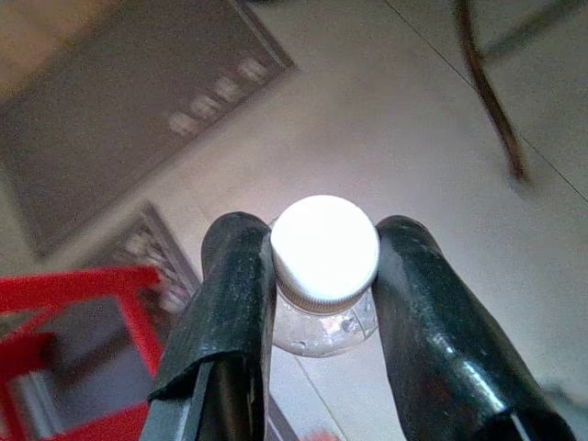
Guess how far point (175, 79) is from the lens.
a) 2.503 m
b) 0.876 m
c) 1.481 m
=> b
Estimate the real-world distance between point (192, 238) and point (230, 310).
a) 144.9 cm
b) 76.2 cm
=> b
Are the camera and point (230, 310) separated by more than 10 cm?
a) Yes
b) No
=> b
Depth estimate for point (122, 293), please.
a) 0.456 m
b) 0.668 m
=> b
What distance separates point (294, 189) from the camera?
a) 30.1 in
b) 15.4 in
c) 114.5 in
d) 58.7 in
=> a
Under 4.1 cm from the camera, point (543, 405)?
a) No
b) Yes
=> a
